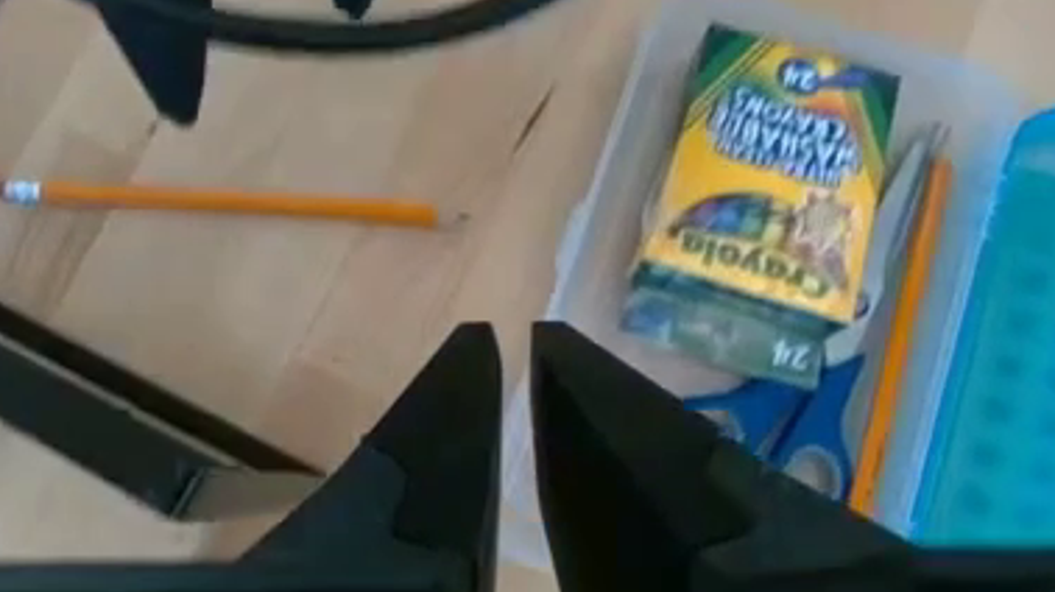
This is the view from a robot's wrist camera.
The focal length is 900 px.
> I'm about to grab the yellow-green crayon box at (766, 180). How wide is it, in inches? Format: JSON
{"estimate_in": 2.9}
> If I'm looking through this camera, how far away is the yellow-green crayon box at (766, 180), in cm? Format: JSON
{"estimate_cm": 31.1}
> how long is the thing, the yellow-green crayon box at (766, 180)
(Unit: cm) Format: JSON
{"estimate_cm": 12.0}
